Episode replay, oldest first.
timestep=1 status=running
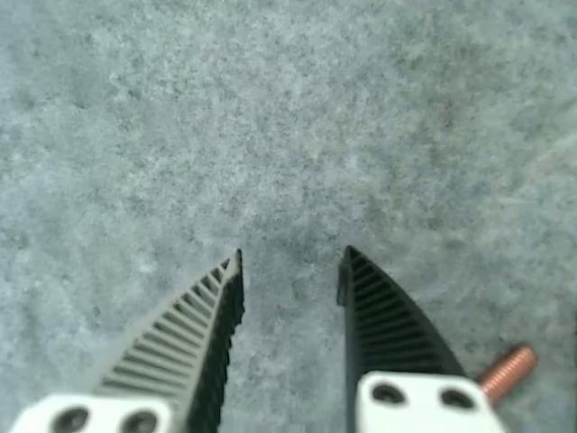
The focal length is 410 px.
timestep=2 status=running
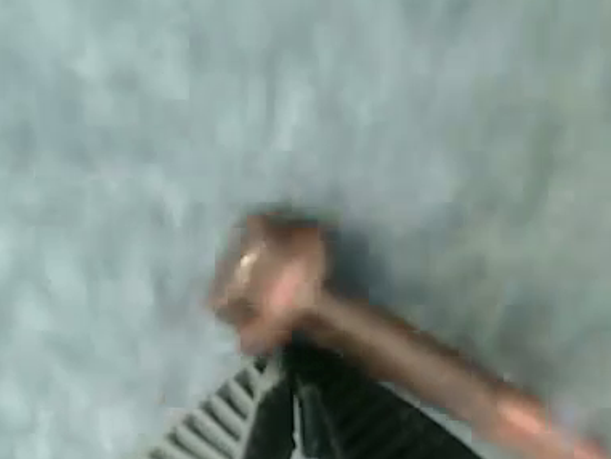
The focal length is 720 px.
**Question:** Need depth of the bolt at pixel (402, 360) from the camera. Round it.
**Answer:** About 11 centimeters

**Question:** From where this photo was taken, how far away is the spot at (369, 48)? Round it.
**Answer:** About 11 centimeters

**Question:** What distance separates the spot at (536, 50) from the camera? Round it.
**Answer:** About 10 centimeters

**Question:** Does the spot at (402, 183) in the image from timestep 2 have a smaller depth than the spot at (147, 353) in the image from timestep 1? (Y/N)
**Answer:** N

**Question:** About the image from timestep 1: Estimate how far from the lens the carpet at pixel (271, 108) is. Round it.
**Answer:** About 13 centimeters

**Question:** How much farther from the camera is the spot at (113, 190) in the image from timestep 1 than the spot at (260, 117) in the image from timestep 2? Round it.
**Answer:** 2 centimeters

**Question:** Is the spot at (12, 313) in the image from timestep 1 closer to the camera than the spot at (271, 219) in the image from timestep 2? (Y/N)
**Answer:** N

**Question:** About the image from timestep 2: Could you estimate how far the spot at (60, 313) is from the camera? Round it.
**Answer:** About 12 centimeters

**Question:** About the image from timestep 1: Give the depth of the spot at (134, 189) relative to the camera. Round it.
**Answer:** About 13 centimeters

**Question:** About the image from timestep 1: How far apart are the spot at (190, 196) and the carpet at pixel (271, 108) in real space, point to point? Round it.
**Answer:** About 4 centimeters

